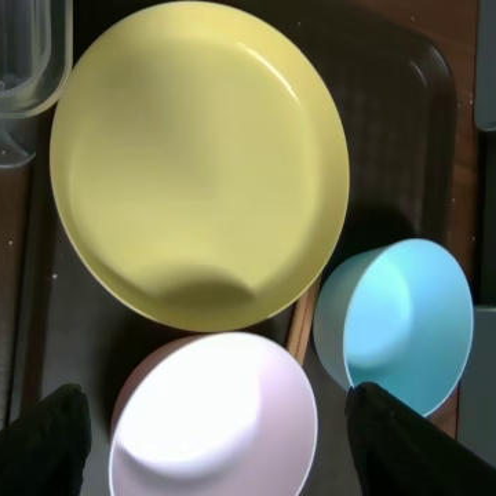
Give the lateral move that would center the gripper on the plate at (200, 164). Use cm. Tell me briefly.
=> 0.9 centimeters to the left or so.
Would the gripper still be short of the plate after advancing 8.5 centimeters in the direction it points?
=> yes
